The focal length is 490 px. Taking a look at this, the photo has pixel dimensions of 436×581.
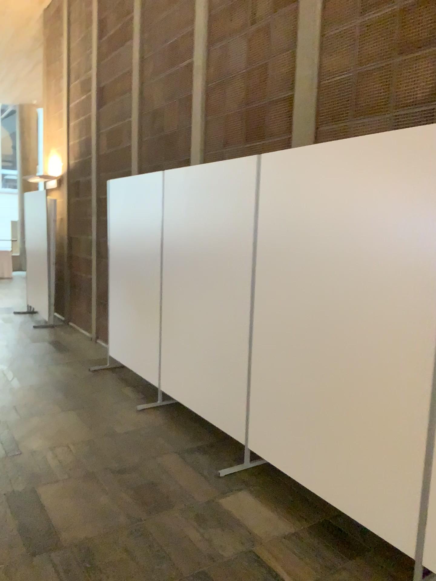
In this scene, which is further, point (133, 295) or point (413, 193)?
point (133, 295)

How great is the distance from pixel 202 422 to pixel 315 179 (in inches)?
80.7

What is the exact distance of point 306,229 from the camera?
8.27ft

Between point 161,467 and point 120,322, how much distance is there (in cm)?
210

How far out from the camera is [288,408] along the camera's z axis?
270cm

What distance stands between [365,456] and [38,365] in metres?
3.73

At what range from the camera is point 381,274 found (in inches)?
84.0

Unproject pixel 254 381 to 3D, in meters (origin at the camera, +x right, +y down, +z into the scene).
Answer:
(0.22, 0.56, 2.96)

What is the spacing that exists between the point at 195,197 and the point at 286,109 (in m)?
0.87

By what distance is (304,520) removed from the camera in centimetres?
251

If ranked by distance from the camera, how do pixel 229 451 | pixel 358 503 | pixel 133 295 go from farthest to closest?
pixel 133 295, pixel 229 451, pixel 358 503

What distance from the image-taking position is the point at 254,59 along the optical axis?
3.23m

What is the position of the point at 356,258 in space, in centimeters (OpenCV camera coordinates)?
(64, -14, 225)

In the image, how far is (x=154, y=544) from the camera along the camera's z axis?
2.29 meters

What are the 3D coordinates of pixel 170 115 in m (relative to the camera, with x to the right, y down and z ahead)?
(-0.43, -1.53, 4.29)

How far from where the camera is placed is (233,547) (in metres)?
2.30

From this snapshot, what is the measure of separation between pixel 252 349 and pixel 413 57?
175 cm

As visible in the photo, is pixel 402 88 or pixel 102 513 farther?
pixel 102 513

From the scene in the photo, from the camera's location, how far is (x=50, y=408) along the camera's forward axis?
3883 mm

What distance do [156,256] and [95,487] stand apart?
1.88m

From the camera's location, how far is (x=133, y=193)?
14.4ft

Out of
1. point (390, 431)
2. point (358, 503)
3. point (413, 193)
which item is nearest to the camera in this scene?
point (413, 193)

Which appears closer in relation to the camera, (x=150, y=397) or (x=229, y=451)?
(x=229, y=451)
